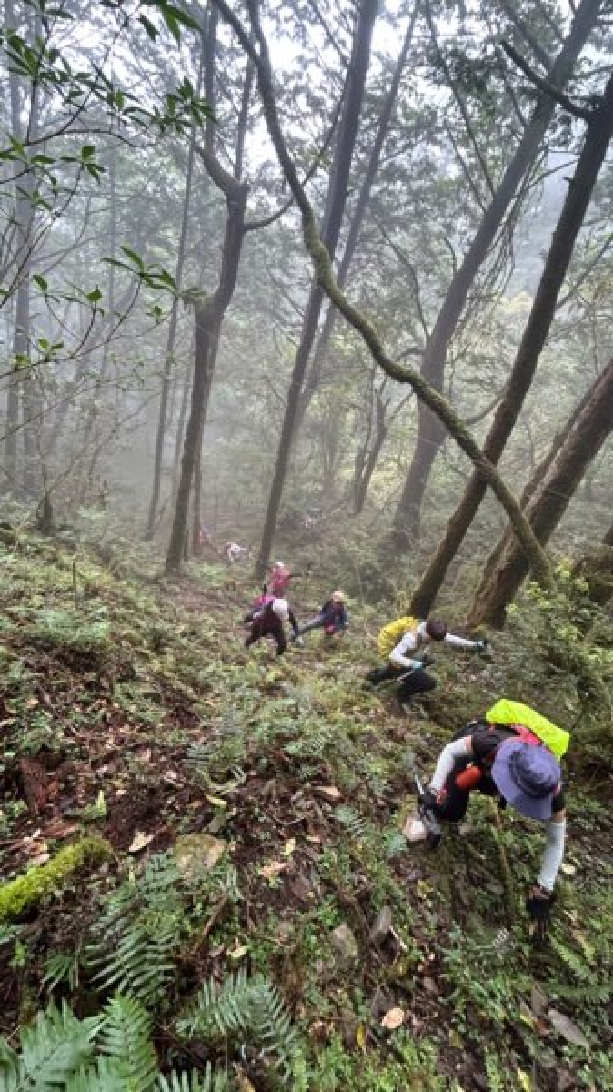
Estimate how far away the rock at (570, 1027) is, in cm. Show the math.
Edge pixels: (547, 1011), (588, 1049)
Real span ≈ 34.0 cm
Span in the image = √((588 − 547)² + (1049 − 1011)²) = 56 px
Focal length ≈ 490 px
Distance = focal length × real span / span in the image = 490 × 34.0 / 56 = 297.5 cm
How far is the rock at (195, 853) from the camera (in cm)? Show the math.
Edge pixels: (171, 851), (225, 851)
Real span ≈ 32.8 cm
Span in the image = 225 − 171 = 54 px
Distance = focal length × real span / span in the image = 490 × 32.8 / 54 = 297.6 cm
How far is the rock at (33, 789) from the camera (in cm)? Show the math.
Edge pixels: (25, 757), (38, 814)
Real span ≈ 38.8 cm
Span in the image = √((38 − 25)² + (814 − 757)²) = 58 px
Distance = focal length × real span / span in the image = 490 × 38.8 / 58 = 327.8 cm
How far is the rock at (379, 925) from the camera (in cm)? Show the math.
Edge pixels: (389, 907), (374, 944)
Real span ≈ 24.9 cm
Span in the image = √((389 − 374)² + (944 − 907)²) = 40 px
Distance = focal length × real span / span in the image = 490 × 24.9 / 40 = 305.0 cm
